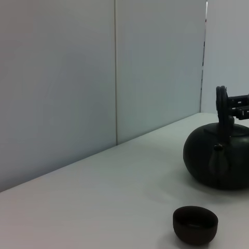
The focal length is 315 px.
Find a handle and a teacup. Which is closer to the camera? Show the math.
Handle: pixel (220, 104), depth ~ 48.0 cm
Teacup: pixel (195, 224), depth ~ 39.0 cm
Depths: 39.0 < 48.0
Answer: teacup
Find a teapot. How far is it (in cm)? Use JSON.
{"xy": [225, 158], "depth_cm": 45.5}
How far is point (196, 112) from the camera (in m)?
0.99
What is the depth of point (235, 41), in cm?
90.2
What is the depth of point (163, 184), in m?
0.51
